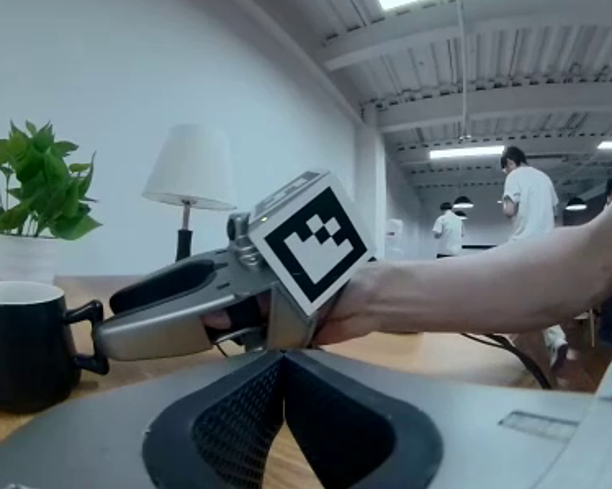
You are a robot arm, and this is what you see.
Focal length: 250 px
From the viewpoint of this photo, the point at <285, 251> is 0.138m away.
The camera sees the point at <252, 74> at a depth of 1.306m.
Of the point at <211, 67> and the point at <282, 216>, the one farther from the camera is the point at <211, 67>.
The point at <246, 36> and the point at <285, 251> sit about 1.756m from each other.
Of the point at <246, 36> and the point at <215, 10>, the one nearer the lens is the point at <215, 10>.
